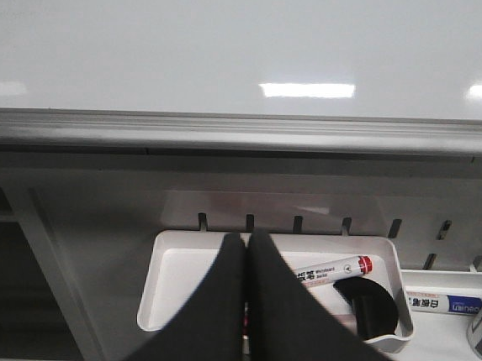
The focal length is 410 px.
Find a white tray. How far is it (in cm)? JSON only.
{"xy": [173, 278], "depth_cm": 34.9}
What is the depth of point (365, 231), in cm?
35.9
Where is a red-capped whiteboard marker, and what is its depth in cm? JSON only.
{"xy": [333, 271], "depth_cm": 35.2}
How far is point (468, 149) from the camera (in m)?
0.24
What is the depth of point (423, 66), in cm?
23.9
